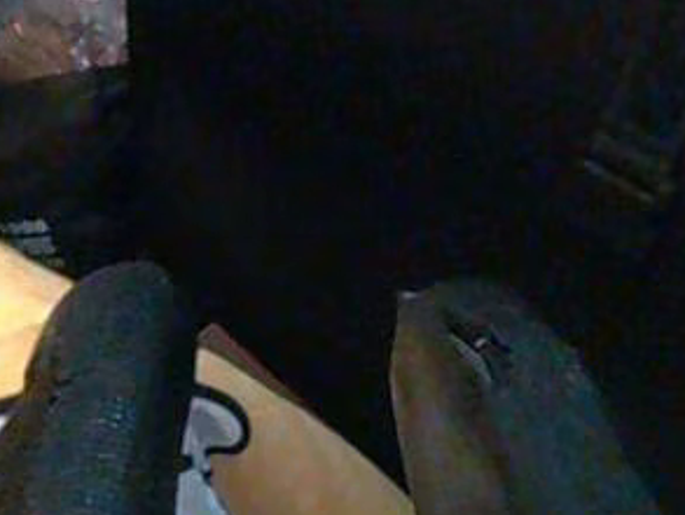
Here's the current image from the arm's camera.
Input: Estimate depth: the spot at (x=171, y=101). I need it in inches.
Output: 34.5 inches
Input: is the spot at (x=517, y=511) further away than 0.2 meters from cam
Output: No
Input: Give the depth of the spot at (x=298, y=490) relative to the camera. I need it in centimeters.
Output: 42.4 centimeters
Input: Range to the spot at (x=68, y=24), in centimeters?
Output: 99.8 centimeters
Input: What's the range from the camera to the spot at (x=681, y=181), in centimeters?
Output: 52.1 centimeters
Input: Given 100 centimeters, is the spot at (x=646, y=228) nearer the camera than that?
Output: Yes
